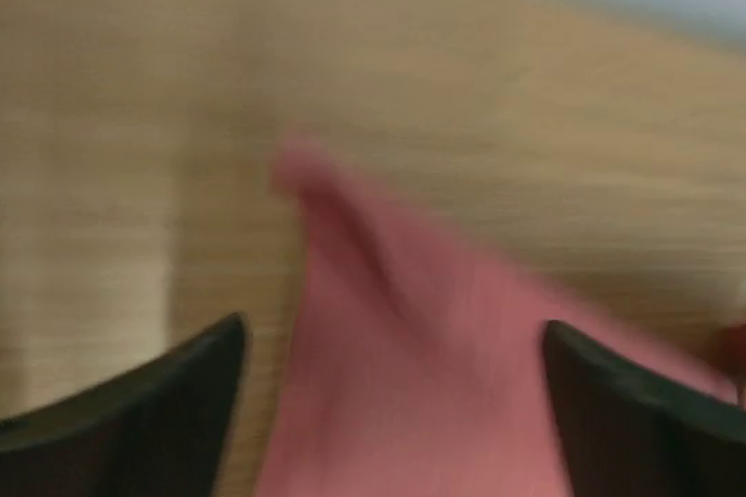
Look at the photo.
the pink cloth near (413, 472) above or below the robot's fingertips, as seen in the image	Below.
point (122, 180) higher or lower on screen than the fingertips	Higher.
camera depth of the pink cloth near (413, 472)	14 inches.
